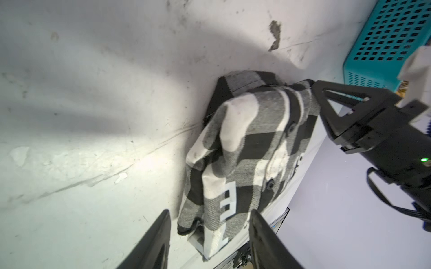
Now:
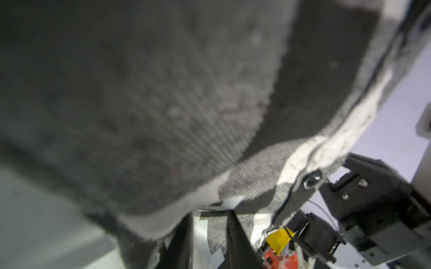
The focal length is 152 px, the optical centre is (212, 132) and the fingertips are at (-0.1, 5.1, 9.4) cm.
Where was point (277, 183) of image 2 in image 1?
[252, 184]
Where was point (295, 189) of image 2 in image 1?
[263, 190]
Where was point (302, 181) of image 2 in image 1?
[266, 185]
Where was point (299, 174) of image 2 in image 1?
[263, 181]
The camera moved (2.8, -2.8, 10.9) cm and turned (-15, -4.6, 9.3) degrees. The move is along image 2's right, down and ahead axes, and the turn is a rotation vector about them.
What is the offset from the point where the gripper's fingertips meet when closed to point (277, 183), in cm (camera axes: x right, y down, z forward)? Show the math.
In image 1: (252, 184)
Lens distortion: small
With the camera's turn undone = (252, 184) rotated by (15, 4.6, -9.3) degrees = (268, 135)
Shift in y = 135 − 183 = -48 px
Pixels from centre = 135 − 132 = 3 px
Depth = (focal length × move down − pixels from centre × move ahead) / shift = (152 × (-2.8) − 3 × 10.9) / (-48) = (-425.6 − 32.7) / (-48) = -458.3 / (-48) = 9.5 cm
Right of the camera ≈ 4.1 cm
Down from the camera ≈ 3.0 cm
From the fingertips = (right, down, depth) − fingertips = (4.1, 3.0, 9.5) − (-0.1, 5.1, 9.4) = (4.2, -2.1, 0.1) cm
Between the fingers? maybe
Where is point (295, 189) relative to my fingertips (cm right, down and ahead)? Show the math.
In image 1: (263, 190)
Lens distortion: small
With the camera's turn undone = (263, 190) rotated by (15, 4.6, -9.3) degrees = (279, 139)
Shift in y = 139 − 189 = -50 px
Pixels from centre = 139 − 132 = 7 px
Depth = (focal length × move down − pixels from centre × move ahead) / shift = (152 × (-2.8) − 7 × 10.9) / (-50) = (-425.6 − 76.3) / (-50) = -501.9 / (-50) = 10.0 cm
Right of the camera ≈ 5.5 cm
Down from the camera ≈ 3.5 cm
From the fingertips = (right, down, depth) − fingertips = (5.5, 3.5, 10.0) − (-0.1, 5.1, 9.4) = (5.6, -1.6, 0.6) cm
Between the fingers? no
